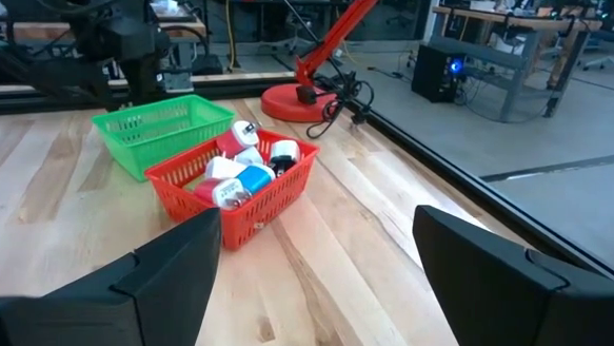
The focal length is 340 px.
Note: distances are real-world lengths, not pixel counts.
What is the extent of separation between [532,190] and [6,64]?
2.349 metres

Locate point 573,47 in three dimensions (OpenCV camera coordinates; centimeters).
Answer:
(233.7, -109.4, 304.4)

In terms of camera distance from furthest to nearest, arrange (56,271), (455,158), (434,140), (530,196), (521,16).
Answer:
1. (521,16)
2. (434,140)
3. (455,158)
4. (530,196)
5. (56,271)

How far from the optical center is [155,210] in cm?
36.1

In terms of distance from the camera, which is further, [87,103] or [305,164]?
[87,103]

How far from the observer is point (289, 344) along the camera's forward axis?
9.59 inches

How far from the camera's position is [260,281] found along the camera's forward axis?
0.951ft

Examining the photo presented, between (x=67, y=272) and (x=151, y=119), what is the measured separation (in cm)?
25.3

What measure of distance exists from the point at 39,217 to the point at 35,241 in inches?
1.48

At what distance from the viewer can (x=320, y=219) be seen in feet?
1.200

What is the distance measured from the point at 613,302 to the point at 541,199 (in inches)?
89.58

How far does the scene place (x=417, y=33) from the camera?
501.2cm

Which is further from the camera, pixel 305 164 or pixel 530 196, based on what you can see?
pixel 530 196

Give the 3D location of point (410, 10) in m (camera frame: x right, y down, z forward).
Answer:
(1.471, -2.321, 4.894)

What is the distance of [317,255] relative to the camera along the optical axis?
320 millimetres

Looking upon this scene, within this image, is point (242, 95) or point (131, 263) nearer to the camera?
point (131, 263)

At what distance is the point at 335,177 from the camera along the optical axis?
17.47 inches

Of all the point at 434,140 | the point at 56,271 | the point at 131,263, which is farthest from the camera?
the point at 434,140

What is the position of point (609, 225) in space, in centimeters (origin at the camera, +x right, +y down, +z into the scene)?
(152.1, 26.2, 176.4)

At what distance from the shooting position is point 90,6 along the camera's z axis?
388mm

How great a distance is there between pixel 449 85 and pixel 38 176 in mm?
3391

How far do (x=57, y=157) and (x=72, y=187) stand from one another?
0.089 meters

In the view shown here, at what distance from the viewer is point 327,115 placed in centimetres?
56.4
